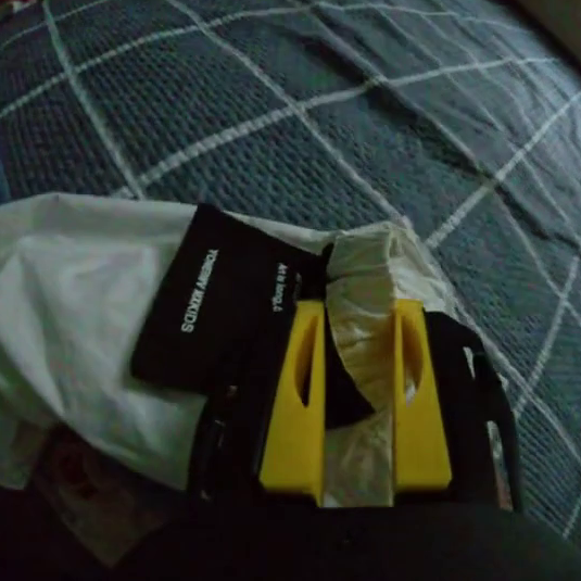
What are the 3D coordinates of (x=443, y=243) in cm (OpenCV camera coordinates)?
(17.8, -5.8, 32.5)

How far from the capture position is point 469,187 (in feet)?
1.204

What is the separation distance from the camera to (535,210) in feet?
1.310

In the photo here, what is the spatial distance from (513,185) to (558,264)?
0.160 metres

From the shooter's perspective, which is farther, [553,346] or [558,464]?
[553,346]

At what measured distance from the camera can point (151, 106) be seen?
0.954ft

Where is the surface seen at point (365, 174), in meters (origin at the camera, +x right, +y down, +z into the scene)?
(0.080, -0.134, 0.328)

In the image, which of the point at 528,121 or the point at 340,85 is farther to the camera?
the point at 528,121

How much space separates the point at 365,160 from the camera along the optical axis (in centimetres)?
33.5

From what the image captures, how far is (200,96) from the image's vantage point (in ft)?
1.017

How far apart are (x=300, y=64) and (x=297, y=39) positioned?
0.070m

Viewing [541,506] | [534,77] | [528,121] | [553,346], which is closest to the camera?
[541,506]

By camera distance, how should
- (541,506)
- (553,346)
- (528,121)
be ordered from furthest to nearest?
(528,121) → (553,346) → (541,506)

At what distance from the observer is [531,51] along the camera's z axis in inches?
30.39

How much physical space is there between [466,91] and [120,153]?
59.4 centimetres

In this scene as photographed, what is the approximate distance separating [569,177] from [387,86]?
0.523 meters

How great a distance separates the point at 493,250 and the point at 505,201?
107mm

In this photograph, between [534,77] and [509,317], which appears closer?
[509,317]

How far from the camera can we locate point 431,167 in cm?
35.8

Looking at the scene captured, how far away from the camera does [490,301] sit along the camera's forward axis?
12.52 inches

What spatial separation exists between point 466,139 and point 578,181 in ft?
1.410

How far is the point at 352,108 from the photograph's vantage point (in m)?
0.363

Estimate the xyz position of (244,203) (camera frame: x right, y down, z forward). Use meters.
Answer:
(-0.044, -0.080, 0.282)
